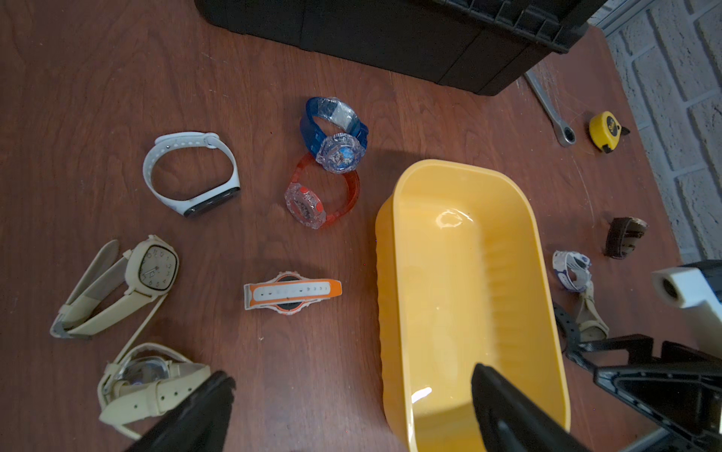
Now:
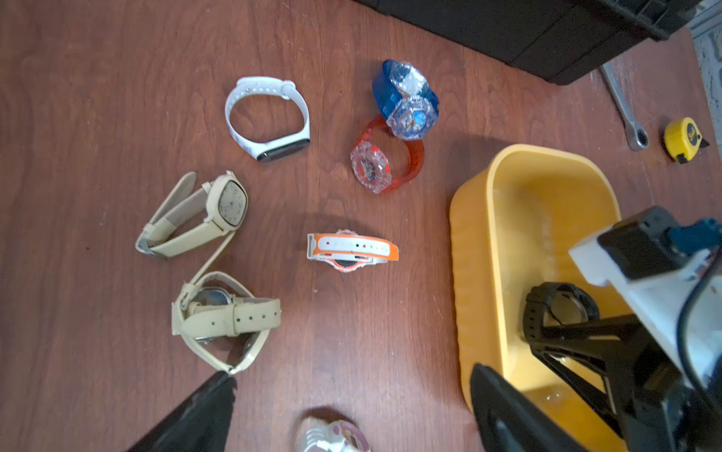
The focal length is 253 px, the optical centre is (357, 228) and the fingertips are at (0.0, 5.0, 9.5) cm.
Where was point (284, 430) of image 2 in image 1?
out of view
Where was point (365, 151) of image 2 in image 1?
[295, 193]
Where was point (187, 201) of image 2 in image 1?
[108, 273]
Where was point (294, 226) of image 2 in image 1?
[232, 276]
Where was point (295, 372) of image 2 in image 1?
[246, 427]
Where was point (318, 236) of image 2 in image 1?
[253, 287]
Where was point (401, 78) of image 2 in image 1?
[330, 112]
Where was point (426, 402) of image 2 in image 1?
[386, 432]
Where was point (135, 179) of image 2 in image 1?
[50, 257]
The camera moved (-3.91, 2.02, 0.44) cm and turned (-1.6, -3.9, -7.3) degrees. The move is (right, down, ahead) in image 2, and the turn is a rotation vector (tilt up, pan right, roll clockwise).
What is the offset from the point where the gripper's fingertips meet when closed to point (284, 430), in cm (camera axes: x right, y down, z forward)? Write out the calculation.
In image 1: out of view, so can't triangulate
Estimated depth ≈ 18.7 cm
Right of the camera ≈ -5.3 cm
Down from the camera ≈ 14.0 cm
From the fingertips = (right, down, depth) − fingertips = (-5.3, 14.0, 18.7) − (0.0, 5.0, 9.5) = (-5.3, 9.0, 9.2) cm
Between the fingers? no
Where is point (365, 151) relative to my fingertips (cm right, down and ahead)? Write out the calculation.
In image 1: (295, 193)
Lens distortion: small
Without the rotation = (295, 193) rotated by (1.6, 3.9, 7.3) degrees = (318, 180)
Parallax in x = 318 − 365 = -47 px
Pixels from centre = 318 − 357 = -39 px
Depth = (focal length × move right − pixels from centre × move ahead) / parallax = (253 × (-3.91) − (-39) × 0.44) / (-47) = (-989.23 − (-17.16)) / (-47) = -972.07 / (-47) = 20.7 cm
Right of the camera ≈ 0.7 cm
Down from the camera ≈ -5.9 cm
From the fingertips = (right, down, depth) − fingertips = (0.7, -5.9, 20.7) − (0.0, 5.0, 9.5) = (0.7, -10.9, 11.2) cm
Between the fingers? no
